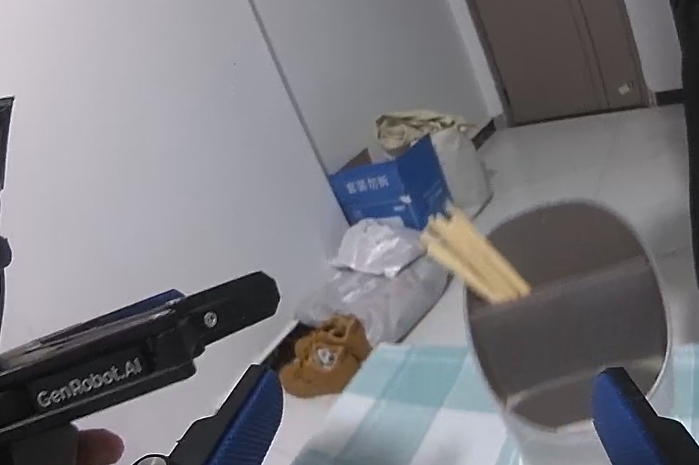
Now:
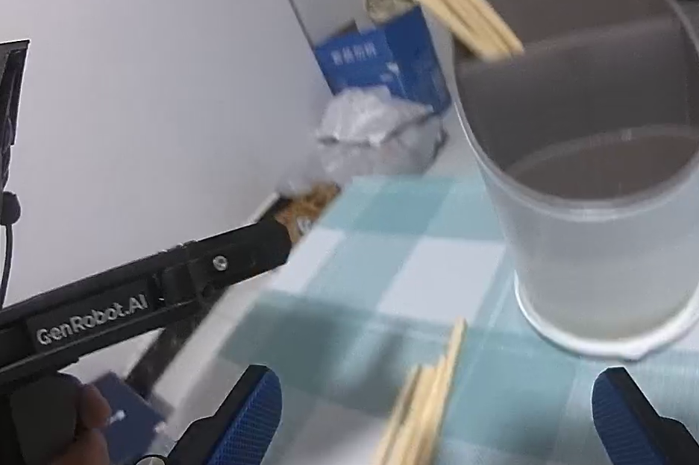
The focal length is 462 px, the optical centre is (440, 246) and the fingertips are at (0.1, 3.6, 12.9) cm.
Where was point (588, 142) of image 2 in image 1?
[575, 377]
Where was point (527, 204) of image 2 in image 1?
[525, 428]
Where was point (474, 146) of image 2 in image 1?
[486, 385]
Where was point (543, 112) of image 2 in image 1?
[539, 345]
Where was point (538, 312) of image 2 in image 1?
out of view
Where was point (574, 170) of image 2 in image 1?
[561, 399]
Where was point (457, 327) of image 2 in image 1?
out of view
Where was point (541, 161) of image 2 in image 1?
[536, 391]
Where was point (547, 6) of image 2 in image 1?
[544, 247]
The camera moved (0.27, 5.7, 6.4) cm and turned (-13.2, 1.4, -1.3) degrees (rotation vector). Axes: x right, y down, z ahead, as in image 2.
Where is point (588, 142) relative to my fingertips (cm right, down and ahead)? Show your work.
Same point in image 1: (575, 377)
Lens distortion: too large to triangulate
Depth by eye ≈ 17.3 cm
Right of the camera ≈ 5.9 cm
Down from the camera ≈ -4.1 cm
Offset = (right, down, depth) − fingertips = (5.9, -4.1, 17.3) − (0.1, 3.6, 12.9) = (5.8, -7.7, 4.4) cm
Is that point where the fingertips would close? no
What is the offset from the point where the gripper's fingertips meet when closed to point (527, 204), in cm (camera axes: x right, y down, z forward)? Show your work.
Same point in image 1: (525, 428)
Lens distortion: too large to triangulate
Depth by eye ≈ 16.9 cm
Right of the camera = (x − centre x) × depth ÷ focal length = (527 − 440) × 16.9 ÷ 462 = 3.2 cm
Down from the camera = (y − centre y) × depth ÷ focal length = (204 − 246) × 16.9 ÷ 462 = -1.5 cm
Offset = (right, down, depth) − fingertips = (3.2, -1.5, 16.9) − (0.1, 3.6, 12.9) = (3.1, -5.1, 4.0) cm
Is that point where the fingertips would close? no
